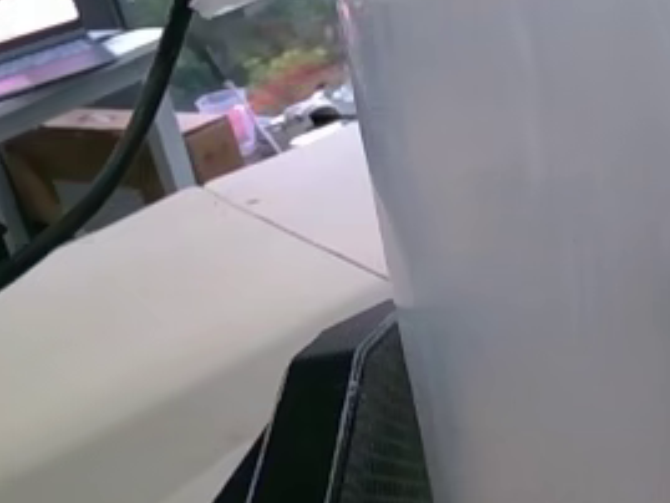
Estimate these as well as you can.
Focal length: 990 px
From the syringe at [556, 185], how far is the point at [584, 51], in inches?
0.4 inches
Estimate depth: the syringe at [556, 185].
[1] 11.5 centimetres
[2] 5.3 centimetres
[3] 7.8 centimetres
3
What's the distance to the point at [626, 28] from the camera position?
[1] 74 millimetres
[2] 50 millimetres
1
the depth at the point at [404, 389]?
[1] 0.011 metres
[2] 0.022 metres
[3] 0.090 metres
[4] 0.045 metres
3
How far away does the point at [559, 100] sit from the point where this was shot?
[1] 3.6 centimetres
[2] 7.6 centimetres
2
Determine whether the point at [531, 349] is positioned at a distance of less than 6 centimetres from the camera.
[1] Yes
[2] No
2
